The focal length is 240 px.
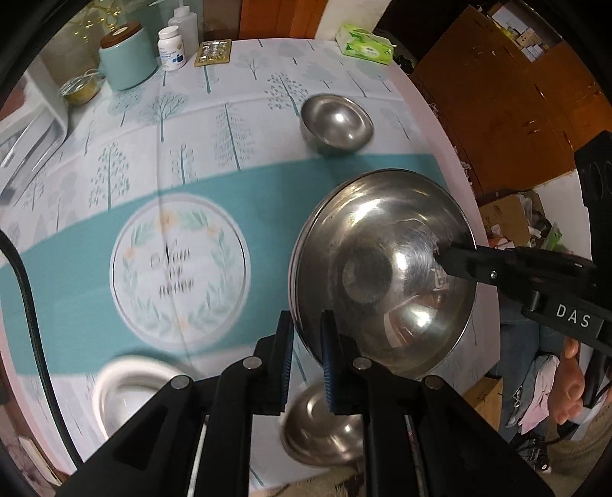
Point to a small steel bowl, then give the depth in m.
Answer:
(336, 124), 0.310 m

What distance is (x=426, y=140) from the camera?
1.312ft

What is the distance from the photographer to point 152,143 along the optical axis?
0.276 meters

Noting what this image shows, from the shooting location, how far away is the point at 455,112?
127.5 cm

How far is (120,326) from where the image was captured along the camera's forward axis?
0.233m

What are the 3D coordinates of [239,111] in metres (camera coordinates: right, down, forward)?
(-0.105, -0.238, 0.316)

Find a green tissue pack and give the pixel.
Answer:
[365,43]

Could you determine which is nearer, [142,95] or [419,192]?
[419,192]

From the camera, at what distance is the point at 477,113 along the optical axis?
1.095 m

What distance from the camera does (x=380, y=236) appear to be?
142mm

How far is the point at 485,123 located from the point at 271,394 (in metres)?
1.914

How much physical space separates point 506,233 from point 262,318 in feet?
5.313

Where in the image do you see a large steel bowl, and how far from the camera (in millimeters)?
[382, 275], 149 millimeters

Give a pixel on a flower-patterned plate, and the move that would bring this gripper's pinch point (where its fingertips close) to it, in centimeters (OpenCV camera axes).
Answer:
[179, 263], offset (-15.6, -2.9, 13.6)

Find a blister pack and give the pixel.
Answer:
[212, 54]

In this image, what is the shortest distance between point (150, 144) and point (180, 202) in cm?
12.6

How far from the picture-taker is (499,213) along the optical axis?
1.135 metres

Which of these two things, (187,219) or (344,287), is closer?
(344,287)

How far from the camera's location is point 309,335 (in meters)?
0.114

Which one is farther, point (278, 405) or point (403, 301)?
point (403, 301)

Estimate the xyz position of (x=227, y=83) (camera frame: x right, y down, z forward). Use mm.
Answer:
(-138, -318, 320)

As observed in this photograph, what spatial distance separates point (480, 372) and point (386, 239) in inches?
18.37

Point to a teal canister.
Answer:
[128,57]
